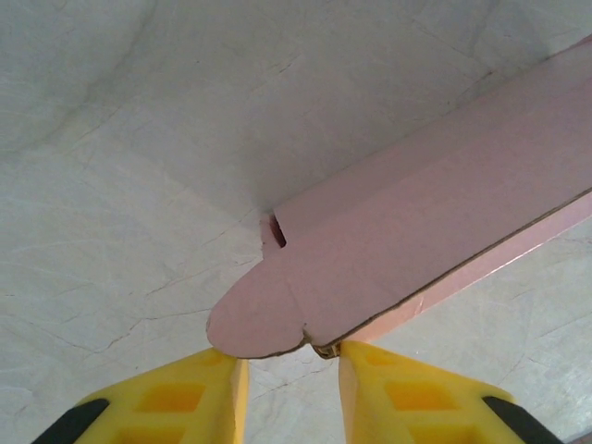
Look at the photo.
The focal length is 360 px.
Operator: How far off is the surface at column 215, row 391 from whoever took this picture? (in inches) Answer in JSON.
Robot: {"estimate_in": 2.6}
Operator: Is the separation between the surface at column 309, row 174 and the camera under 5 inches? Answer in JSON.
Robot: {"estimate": false}
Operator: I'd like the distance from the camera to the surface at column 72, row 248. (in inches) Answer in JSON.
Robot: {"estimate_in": 8.3}
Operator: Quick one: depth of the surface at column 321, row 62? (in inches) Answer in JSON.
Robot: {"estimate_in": 8.2}
